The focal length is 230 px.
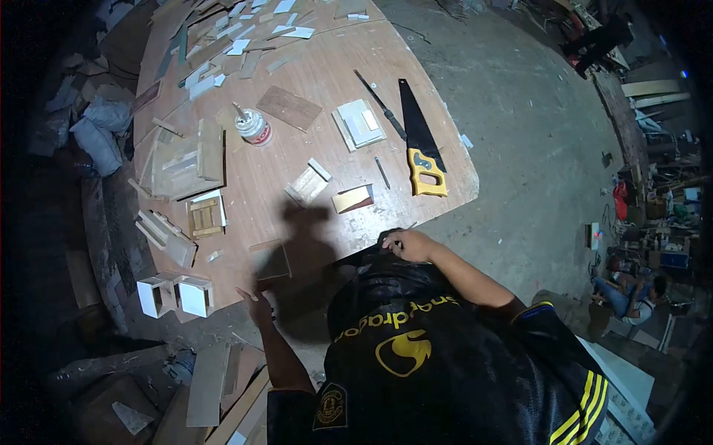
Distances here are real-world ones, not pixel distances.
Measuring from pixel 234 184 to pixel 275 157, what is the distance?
16.2 centimetres

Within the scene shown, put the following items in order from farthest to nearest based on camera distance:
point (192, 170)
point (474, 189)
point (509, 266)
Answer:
point (509, 266) > point (474, 189) > point (192, 170)

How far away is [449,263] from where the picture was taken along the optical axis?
460 mm

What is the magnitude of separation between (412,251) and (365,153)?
324 millimetres

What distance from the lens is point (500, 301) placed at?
373mm

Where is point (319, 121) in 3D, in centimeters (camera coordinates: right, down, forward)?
(-15.1, -33.0, 62.7)

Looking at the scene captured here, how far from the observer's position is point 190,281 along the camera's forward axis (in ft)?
1.87

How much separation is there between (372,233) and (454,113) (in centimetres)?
132.4

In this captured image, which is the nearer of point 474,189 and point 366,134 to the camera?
point 366,134

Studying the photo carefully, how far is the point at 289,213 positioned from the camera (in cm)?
64.7

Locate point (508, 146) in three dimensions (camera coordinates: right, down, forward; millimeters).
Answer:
(1116, -675, 1496)

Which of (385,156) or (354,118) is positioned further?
(385,156)

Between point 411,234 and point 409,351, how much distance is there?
30.6 centimetres

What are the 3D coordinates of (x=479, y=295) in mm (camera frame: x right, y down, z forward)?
(215, 126, 395)

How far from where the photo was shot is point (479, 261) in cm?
153.9

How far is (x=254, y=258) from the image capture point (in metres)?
0.63

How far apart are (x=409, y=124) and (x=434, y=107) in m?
0.12

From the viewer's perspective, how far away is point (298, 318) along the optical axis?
4.505 ft

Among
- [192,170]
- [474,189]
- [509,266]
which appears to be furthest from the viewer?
[509,266]

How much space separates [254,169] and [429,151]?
1.757 feet

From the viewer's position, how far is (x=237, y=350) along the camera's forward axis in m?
1.26

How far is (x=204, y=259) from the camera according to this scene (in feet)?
2.05

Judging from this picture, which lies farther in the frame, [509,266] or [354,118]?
[509,266]
